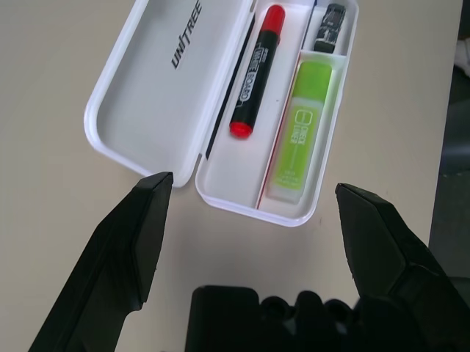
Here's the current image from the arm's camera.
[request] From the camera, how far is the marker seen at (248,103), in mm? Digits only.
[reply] 221
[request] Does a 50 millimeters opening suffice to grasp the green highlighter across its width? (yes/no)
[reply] Yes
